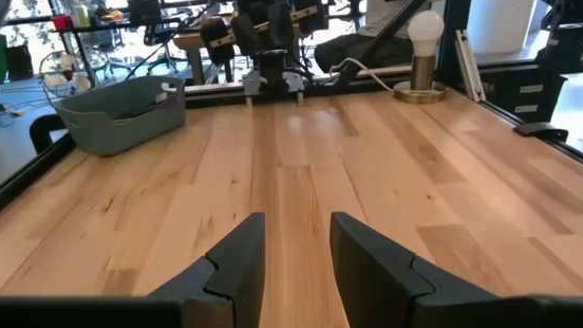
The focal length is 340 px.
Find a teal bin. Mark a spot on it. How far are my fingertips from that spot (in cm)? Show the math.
Where the fingertips would meet: at (300, 230), depth ≈ 11.0 cm
Teal bin: at (135, 120), depth ≈ 56.3 cm
Ahead = object depth - fingertip depth = 56.3 - 11.0 = 45.3 cm
Right of the fingertips ≈ -22.9 cm
Down from the fingertips ≈ -10.2 cm
Total distance = √(ahead² + right² + down²) = √(45.3² + (-22.9)² + (-10.2)²) = 51.8 cm
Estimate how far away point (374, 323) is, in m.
0.074
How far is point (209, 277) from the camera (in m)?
0.065
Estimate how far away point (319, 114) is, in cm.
63.9
